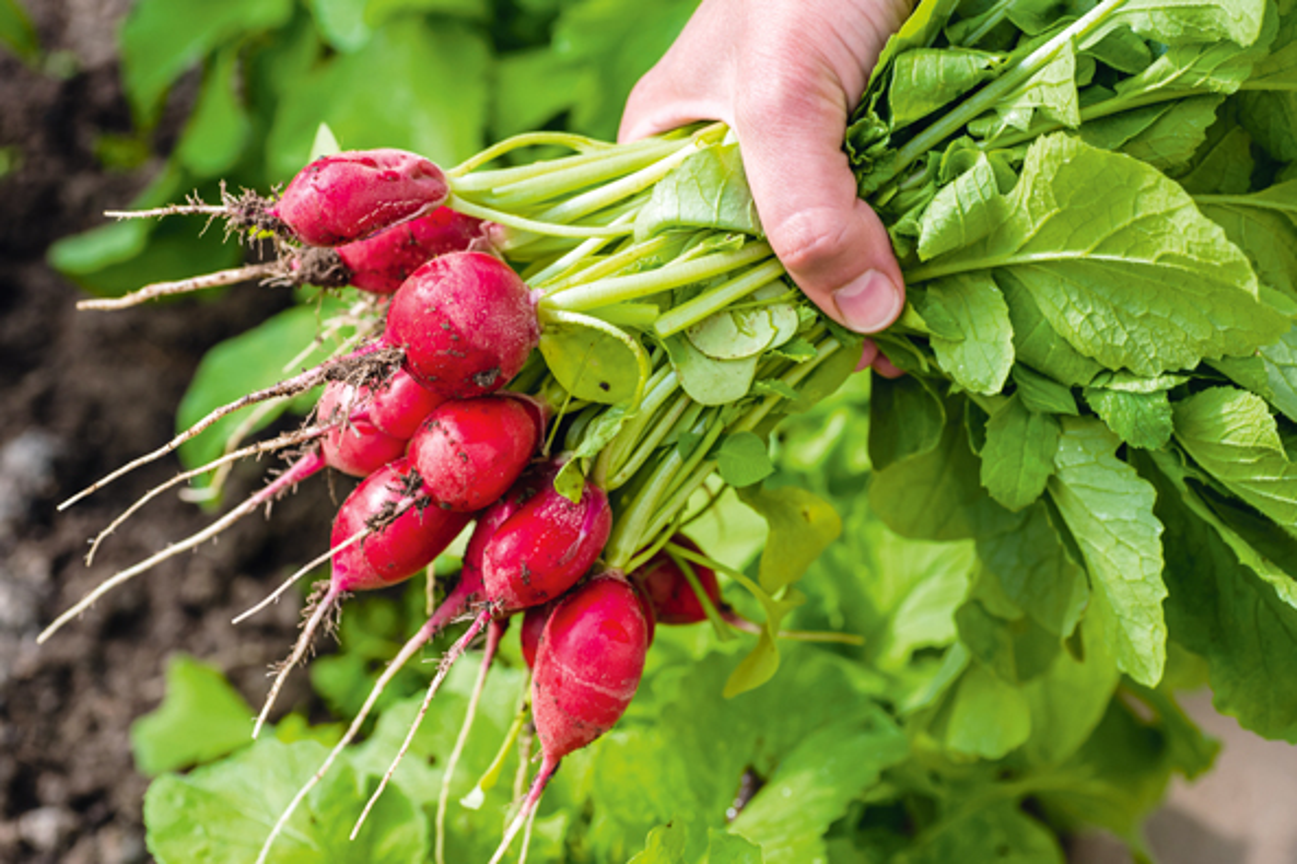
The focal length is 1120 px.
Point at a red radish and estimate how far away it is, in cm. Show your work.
Position in the image: (377, 547)
Edge pixels: (252, 736), (416, 473)
Apparent size = √((416 - 252)² + (736 - 473)²) = 310 px
Actual size ≈ 8.3 cm
Distance = focal length · actual size / apparent size = 1120 · 8.3 / 310 = 30.0 cm
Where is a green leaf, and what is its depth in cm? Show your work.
Position in the image: (1118, 261)
Edge pixels: (1009, 208), (1271, 340)
Apparent size = √((1271 - 1009)² + (340 - 208)²) = 293 px
Actual size ≈ 7.1 cm
Distance = focal length · actual size / apparent size = 1120 · 7.1 / 293 = 27.1 cm
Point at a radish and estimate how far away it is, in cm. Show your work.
Position in the image: (335, 265)
Edge pixels: (77, 305), (488, 235)
Apparent size = √((488 - 77)² + (305 - 235)²) = 417 px
Actual size ≈ 11.5 cm
Distance = focal length · actual size / apparent size = 1120 · 11.5 / 417 = 30.9 cm
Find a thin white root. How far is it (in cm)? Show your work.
Position in the image: (208, 423)
Edge pixels: (60, 506), (333, 364)
Apparent size = √((333 - 60)² + (506 - 364)²) = 308 px
Actual size ≈ 8.1 cm
Distance = focal length · actual size / apparent size = 1120 · 8.1 / 308 = 29.5 cm
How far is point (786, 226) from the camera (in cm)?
28.3
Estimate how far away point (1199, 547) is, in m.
0.32
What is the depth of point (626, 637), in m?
0.30
